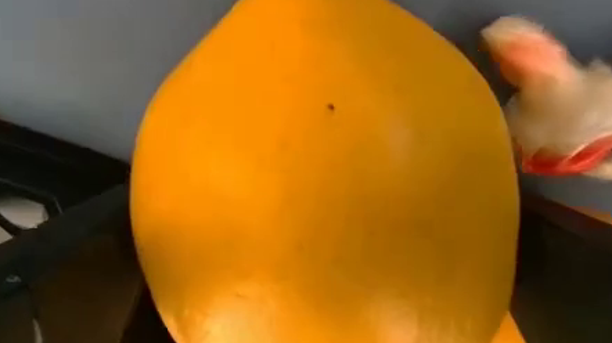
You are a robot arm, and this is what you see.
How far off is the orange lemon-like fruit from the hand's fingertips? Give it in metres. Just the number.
0.046

